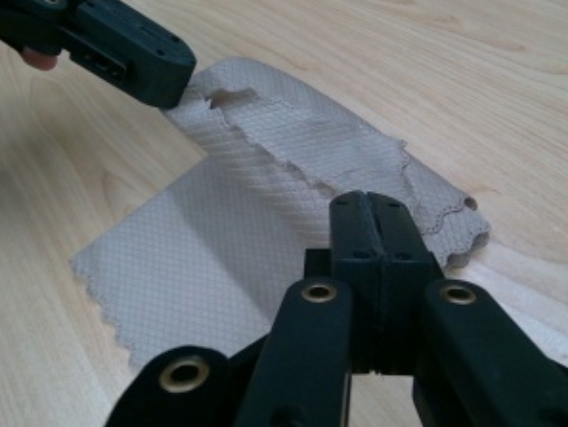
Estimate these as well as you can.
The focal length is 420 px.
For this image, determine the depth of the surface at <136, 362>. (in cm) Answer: approximately 17.0 cm
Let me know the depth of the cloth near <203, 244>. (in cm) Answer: approximately 19.6 cm
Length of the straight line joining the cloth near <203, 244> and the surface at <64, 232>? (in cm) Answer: approximately 7.6 cm
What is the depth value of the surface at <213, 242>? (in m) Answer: approximately 0.196 m
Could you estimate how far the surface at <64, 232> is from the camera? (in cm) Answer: approximately 21.9 cm
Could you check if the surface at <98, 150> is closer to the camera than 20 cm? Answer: no
